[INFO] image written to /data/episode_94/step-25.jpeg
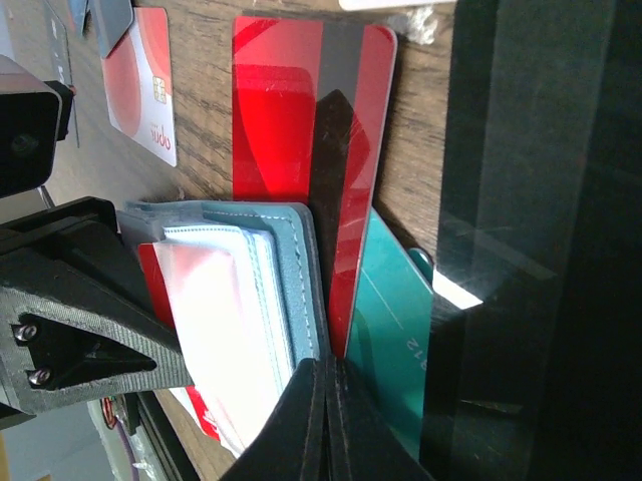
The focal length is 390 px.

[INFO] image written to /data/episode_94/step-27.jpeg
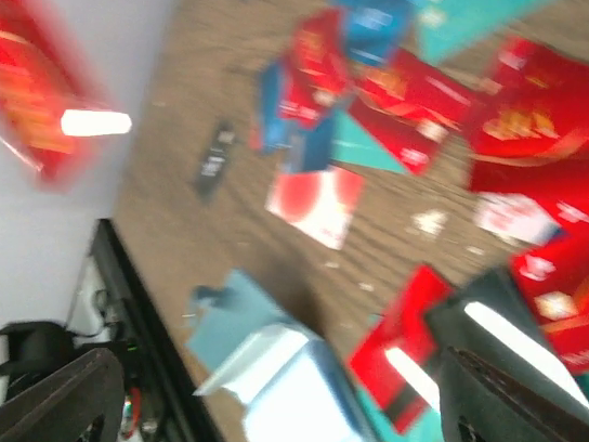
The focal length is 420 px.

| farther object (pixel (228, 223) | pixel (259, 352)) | Pixel (228, 223) |
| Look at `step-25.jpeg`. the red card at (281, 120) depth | 9.2 centimeters |
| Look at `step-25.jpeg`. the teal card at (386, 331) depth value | 8.0 centimeters |
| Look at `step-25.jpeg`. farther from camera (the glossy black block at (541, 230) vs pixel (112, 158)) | Pixel (112, 158) |
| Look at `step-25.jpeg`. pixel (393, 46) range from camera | 6.5 centimeters |
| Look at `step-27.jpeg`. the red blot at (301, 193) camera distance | 33.1 centimeters |
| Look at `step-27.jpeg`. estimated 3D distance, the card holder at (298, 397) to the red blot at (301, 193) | 14.8 centimeters |
